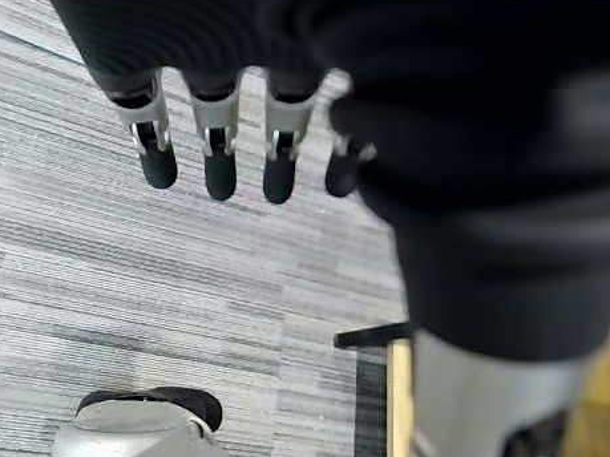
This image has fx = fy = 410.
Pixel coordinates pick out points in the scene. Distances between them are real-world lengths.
(1) Please give distance of the point at (x=238, y=275) from the point at (x=297, y=195).
Solution: About 188 millimeters.
(2) Which is more close to camera, the point at (x=238, y=275) or the point at (x=188, y=16)?
Solution: The point at (x=188, y=16) is nearer the lens.
(3) Is distance camera to the point at (x=48, y=295) smaller than 300 millimeters?
Solution: no
(4) Say how much deeper the point at (x=134, y=153) sits than the point at (x=161, y=420).
Solution: Estimated 342 millimeters.
